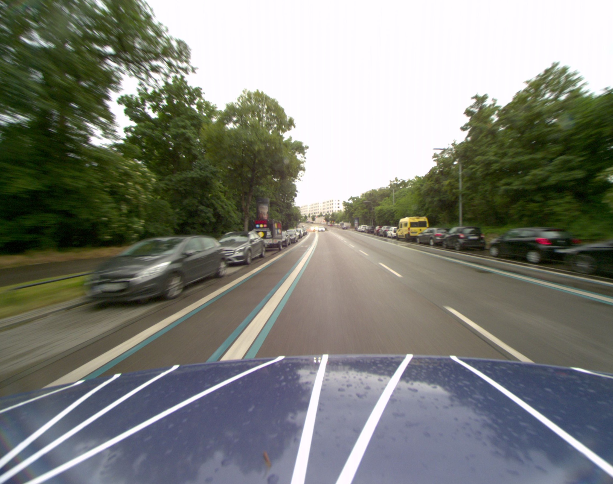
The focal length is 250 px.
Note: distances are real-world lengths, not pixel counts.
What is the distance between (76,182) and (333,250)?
13229 millimetres

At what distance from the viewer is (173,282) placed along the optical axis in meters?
6.06

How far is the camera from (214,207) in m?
25.4

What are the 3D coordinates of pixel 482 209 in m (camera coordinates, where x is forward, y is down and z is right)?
(18.58, -2.55, 14.07)

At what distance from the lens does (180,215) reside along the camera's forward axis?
23186mm

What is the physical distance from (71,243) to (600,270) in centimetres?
2314

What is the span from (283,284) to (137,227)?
11772 mm

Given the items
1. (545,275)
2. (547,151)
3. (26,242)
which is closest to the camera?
(545,275)

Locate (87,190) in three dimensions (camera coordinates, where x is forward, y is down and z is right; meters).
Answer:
(11.68, -2.31, -9.53)

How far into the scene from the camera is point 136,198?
14.7 meters

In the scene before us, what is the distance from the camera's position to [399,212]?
121 ft

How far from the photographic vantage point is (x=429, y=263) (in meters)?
10.4

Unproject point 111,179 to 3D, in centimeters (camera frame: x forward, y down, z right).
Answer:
(1195, -288, -873)

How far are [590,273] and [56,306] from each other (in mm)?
13901

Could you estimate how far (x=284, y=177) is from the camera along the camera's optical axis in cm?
2085

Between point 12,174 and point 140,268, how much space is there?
11.9 metres

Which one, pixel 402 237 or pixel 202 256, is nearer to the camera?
pixel 202 256

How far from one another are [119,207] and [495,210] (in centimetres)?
2714

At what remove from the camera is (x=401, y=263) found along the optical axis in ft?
34.1

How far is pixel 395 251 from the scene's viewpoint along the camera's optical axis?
50.7ft

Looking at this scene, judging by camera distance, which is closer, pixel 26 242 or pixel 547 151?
pixel 26 242

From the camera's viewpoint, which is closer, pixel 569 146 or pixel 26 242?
pixel 26 242

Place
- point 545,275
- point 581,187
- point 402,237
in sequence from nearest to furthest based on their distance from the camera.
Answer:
point 545,275, point 581,187, point 402,237
